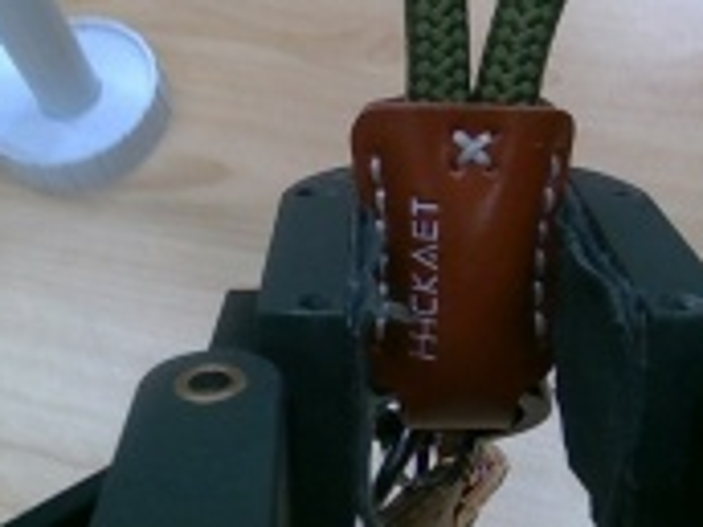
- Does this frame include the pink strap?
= No
